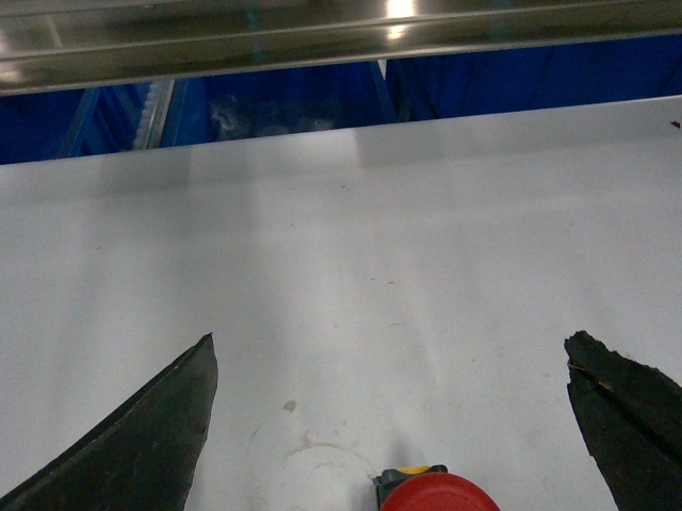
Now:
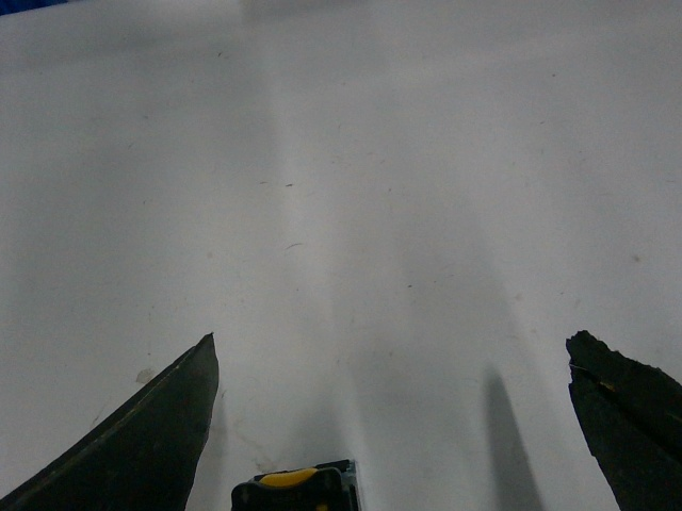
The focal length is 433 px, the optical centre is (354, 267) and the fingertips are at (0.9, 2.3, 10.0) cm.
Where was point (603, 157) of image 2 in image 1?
[605, 282]
